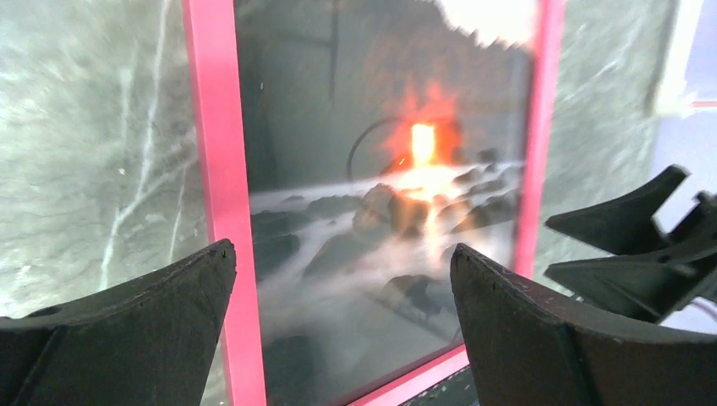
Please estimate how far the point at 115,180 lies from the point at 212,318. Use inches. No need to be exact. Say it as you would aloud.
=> four inches
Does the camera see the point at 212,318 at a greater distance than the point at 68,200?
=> no
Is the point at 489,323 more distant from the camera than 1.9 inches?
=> yes
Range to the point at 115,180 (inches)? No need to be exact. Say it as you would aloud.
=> seven inches
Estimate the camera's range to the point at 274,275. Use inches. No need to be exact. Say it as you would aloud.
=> ten inches
